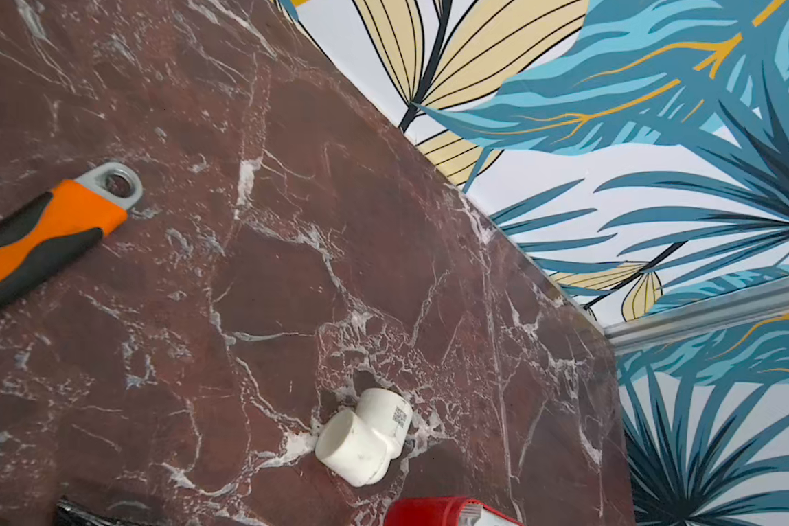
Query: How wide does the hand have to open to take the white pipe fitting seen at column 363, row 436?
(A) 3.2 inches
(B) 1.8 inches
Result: (B)
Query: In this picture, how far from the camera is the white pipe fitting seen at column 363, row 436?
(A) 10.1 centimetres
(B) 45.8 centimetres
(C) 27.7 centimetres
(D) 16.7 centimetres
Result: (C)
